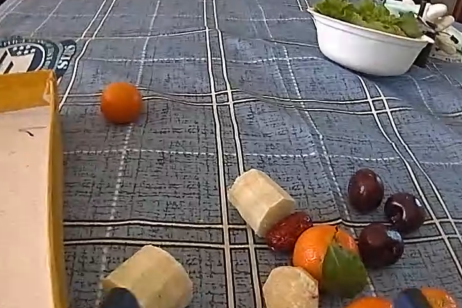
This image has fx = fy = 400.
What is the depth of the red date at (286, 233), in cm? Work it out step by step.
Actual span ≈ 2.9 cm
Edges: (272, 248), (306, 214)
Apparent span = sqrt((306 - 272)^2 + (248 - 214)^2) = 48 px
Distance = focal length * actual span / apparent span = 400 * 2.9 / 48 = 24.2 cm
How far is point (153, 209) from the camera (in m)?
0.241
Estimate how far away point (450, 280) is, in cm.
23.2
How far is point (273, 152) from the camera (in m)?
0.303
